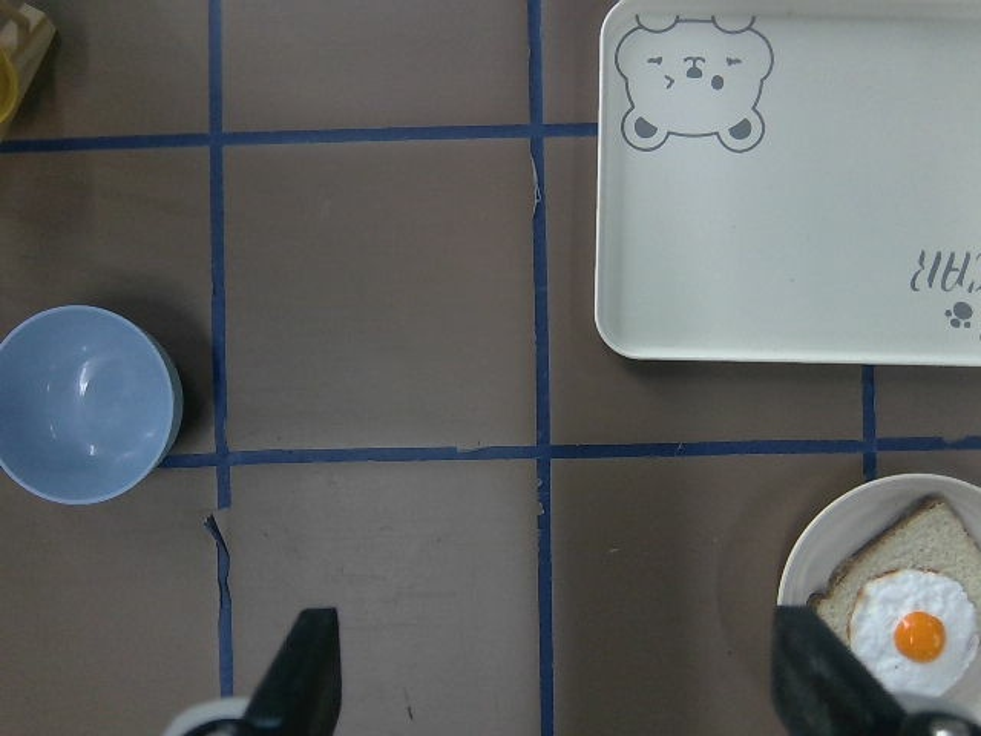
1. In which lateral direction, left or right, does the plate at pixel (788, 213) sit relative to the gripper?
Right
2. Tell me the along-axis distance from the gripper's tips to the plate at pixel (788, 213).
37.9cm
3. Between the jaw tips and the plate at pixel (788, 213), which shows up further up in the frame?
The plate at pixel (788, 213)
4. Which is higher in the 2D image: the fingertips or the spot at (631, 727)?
The fingertips
